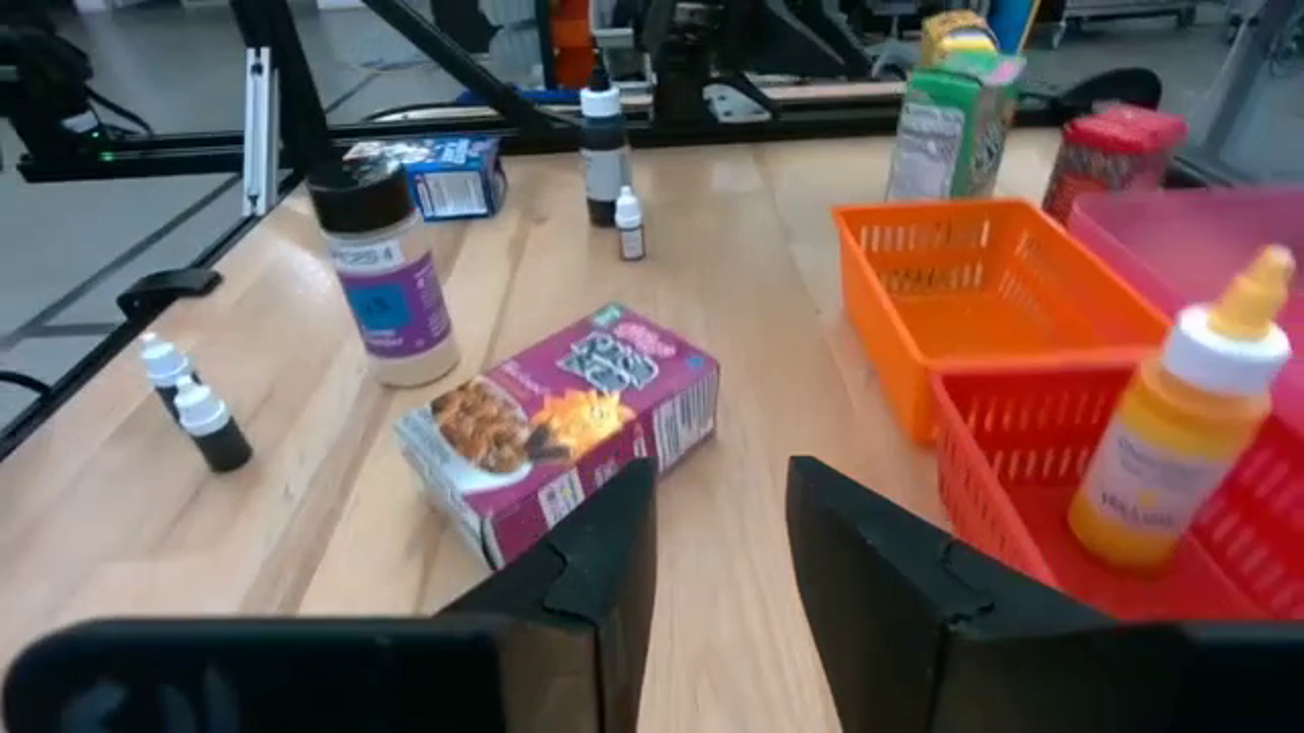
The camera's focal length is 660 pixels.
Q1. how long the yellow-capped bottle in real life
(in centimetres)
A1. The longest visible dimension of the yellow-capped bottle is 12 centimetres.

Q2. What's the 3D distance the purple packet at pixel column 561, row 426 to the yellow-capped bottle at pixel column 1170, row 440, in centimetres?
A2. The direct distance between the purple packet and the yellow-capped bottle works out to 20 centimetres.

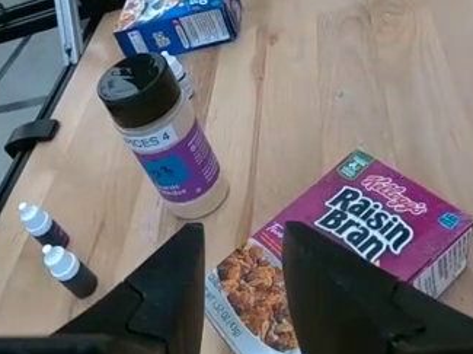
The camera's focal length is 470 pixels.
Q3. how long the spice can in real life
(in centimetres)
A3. The longest visible dimension of the spice can is 12 centimetres.

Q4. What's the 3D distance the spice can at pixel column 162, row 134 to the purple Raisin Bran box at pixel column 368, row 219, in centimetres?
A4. The direct distance between the spice can and the purple Raisin Bran box works out to 12 centimetres.

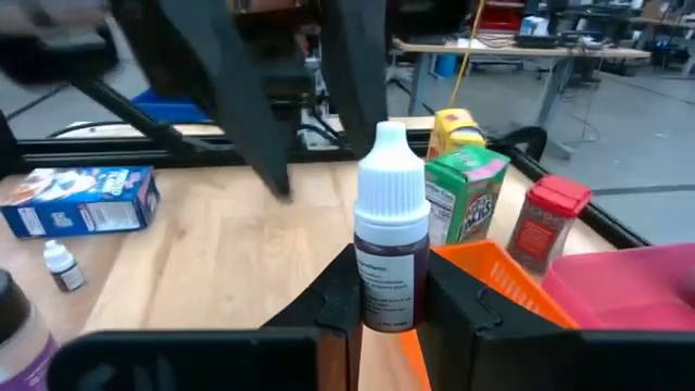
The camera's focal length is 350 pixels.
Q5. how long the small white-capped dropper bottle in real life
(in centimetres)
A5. The longest visible dimension of the small white-capped dropper bottle is 5 centimetres.

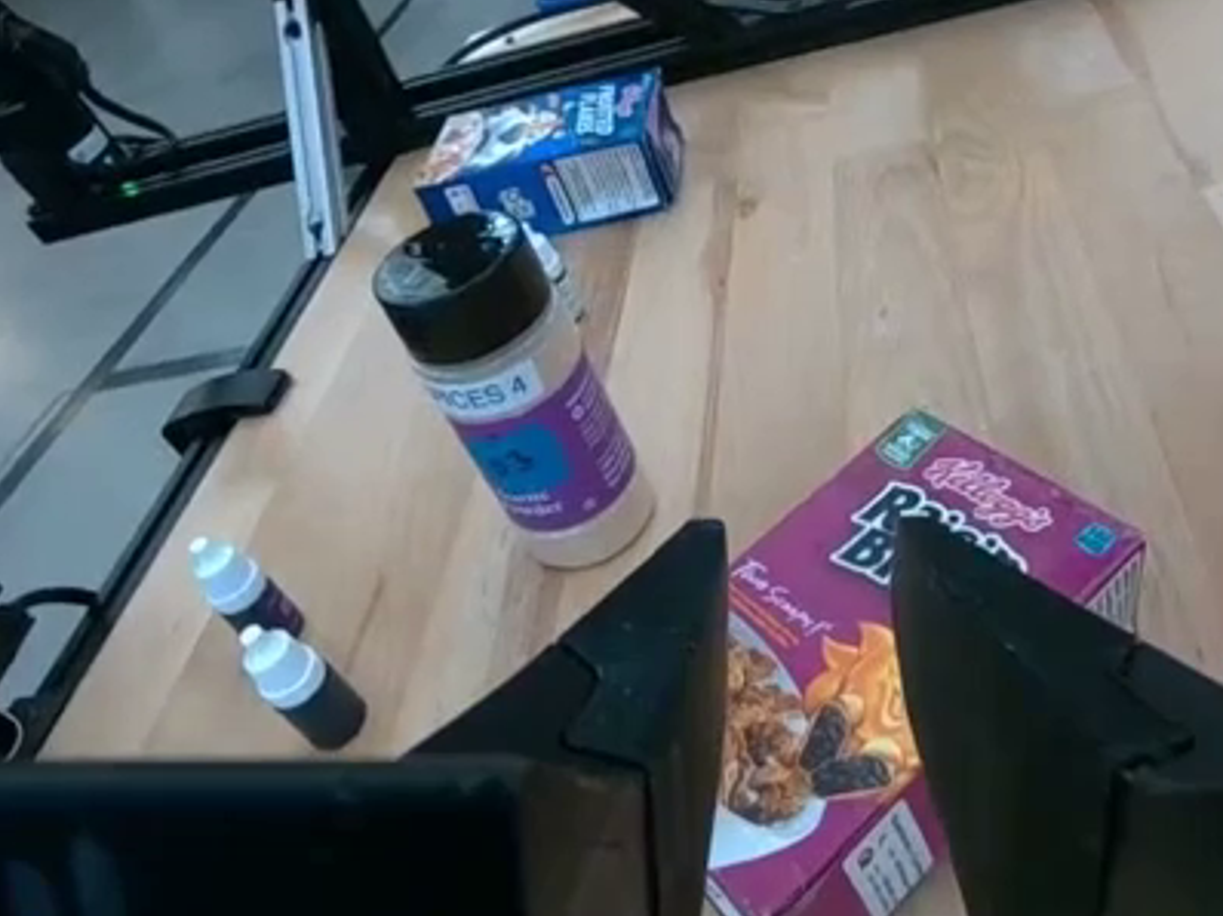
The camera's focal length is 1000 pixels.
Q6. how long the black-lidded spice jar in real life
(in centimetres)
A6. The longest visible dimension of the black-lidded spice jar is 12 centimetres.

